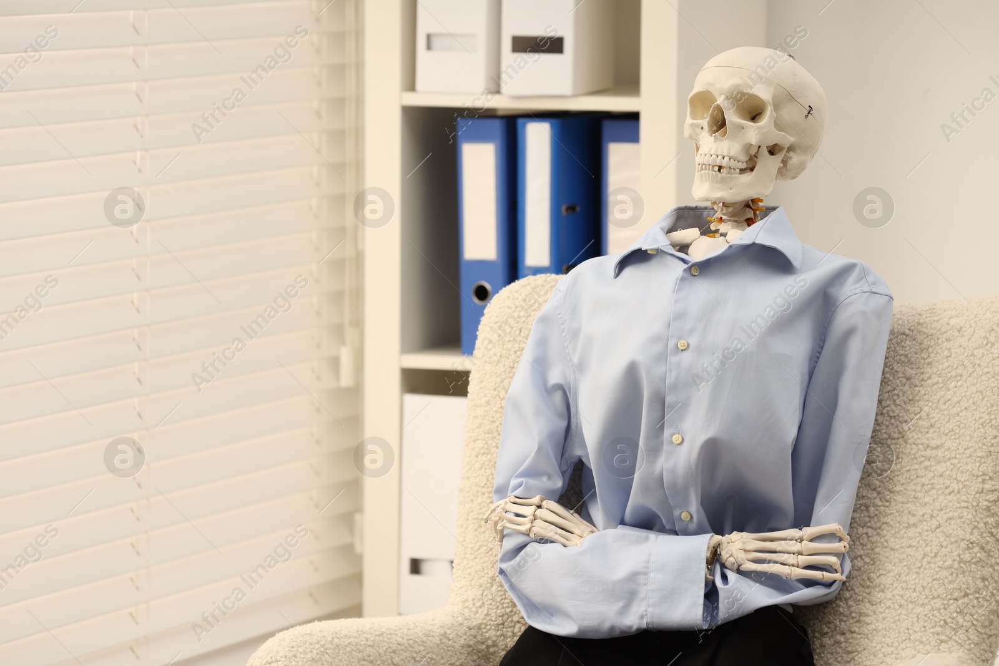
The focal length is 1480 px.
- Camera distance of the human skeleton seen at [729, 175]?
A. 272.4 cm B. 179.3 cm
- B. 179.3 cm
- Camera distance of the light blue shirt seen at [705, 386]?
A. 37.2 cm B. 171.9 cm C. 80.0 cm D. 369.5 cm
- B. 171.9 cm
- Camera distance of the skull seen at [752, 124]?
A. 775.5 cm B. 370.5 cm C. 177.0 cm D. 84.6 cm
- C. 177.0 cm
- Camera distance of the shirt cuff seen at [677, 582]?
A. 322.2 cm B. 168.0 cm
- B. 168.0 cm
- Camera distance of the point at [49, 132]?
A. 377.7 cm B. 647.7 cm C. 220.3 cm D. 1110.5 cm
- C. 220.3 cm
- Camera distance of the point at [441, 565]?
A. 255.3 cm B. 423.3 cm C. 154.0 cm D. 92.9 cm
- A. 255.3 cm
